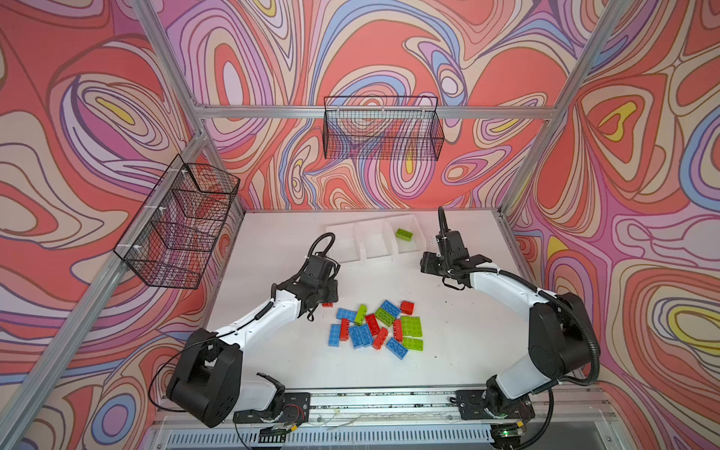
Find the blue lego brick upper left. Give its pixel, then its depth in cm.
(350, 315), 90.5 cm
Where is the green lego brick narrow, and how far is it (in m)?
(362, 308), 0.913 m
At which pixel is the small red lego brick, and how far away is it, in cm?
(406, 307), 92.4 cm
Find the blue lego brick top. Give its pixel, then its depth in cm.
(392, 309), 91.9 cm
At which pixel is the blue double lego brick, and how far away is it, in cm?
(360, 335), 85.0 cm
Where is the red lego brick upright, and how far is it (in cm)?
(397, 325), 87.3 cm
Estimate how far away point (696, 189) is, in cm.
54.9
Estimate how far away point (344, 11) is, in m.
0.75
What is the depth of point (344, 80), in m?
0.87
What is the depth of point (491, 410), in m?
0.72
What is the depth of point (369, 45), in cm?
80.9
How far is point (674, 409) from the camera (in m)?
0.59
